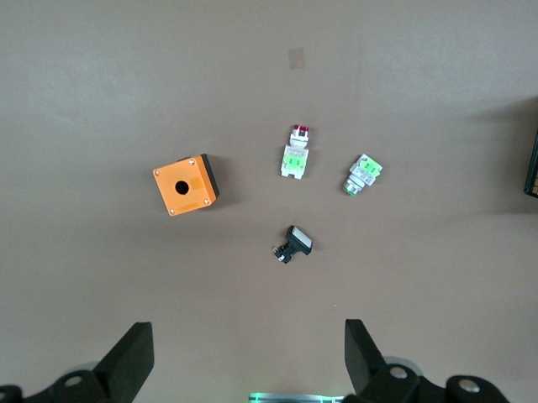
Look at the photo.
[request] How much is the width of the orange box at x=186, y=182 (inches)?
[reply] Roughly 3.4 inches
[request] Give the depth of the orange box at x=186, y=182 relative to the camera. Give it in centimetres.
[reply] Roughly 49.7 centimetres
